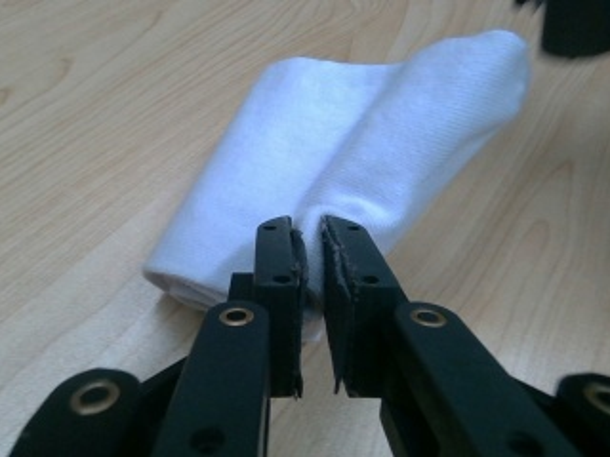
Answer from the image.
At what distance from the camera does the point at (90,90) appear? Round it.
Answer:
0.19 m.
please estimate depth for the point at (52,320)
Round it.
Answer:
0.12 m.
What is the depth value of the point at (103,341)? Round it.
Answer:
0.12 m.
